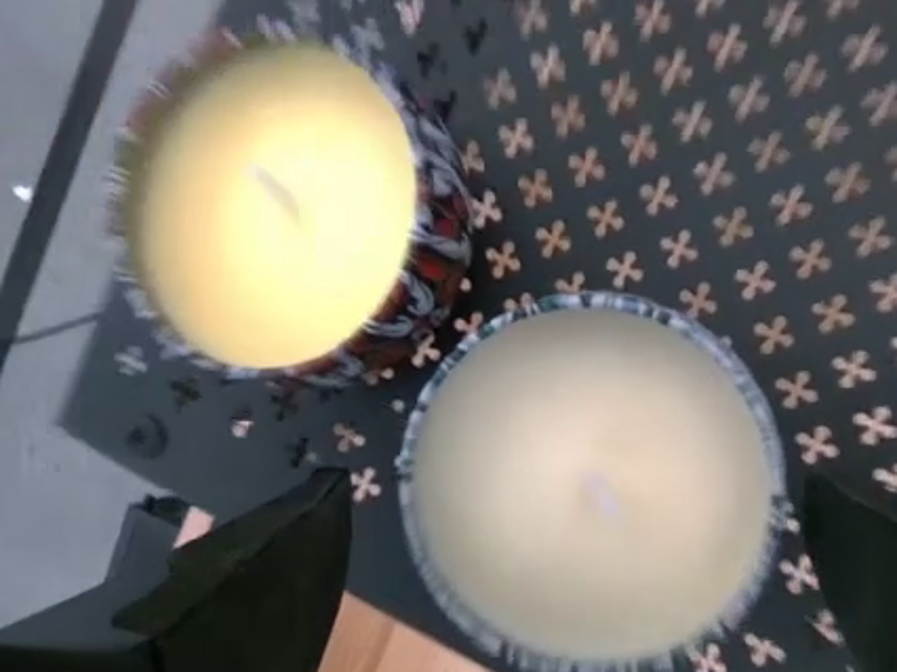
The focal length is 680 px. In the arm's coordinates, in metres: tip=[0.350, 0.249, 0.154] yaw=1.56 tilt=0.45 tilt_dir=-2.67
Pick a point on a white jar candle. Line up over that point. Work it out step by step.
White jar candle: pixel (594, 496)
Going straight down, the gripper lands at: (586, 504)
Offset right in the image: about 0.002 m
Offset up in the image: about 0.002 m
Image right, in the arm's axes = (cos(yaw), sin(yaw)) = (cos(1.56), sin(1.56)) = (0.011, 1.000)
Image up, in the arm's axes = (-sin(yaw), cos(yaw)) = (-1.000, 0.011)
Move = offset right * image right + offset up * image up = 0.002 * (0.011, 1.000) + 0.002 * (-1.000, 0.011) = (-0.002, 0.002) m
Target = tip + move = (0.350, 0.249) + (-0.002, 0.002) = (0.348, 0.251) m
Length of the move = sqrt((-0.002)^2 + 0.002^2) = 0.003 m
Lined up before the move (within 0.02 m)? 0.003 < 0.02, so yes
